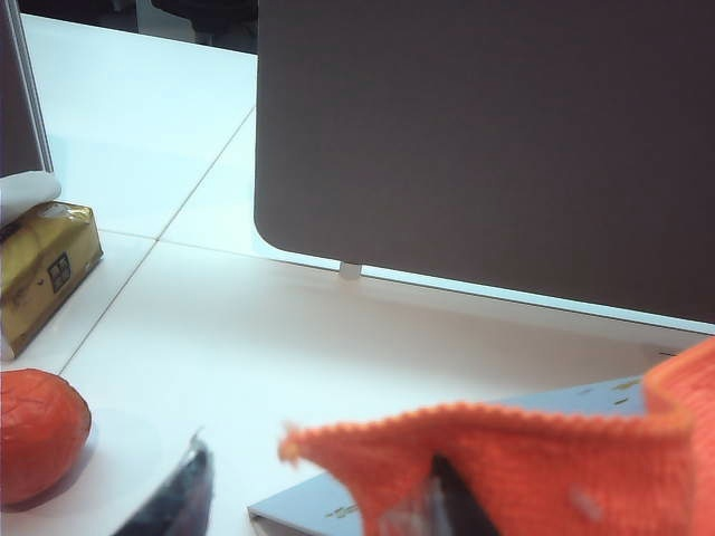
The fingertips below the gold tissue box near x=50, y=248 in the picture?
yes
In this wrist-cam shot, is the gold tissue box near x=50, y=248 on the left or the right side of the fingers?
left
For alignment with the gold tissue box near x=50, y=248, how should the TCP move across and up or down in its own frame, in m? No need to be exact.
left: 0.24, then down: 0.10
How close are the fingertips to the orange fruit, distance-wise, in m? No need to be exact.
0.25
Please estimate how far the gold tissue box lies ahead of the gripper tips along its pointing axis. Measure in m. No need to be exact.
0.29
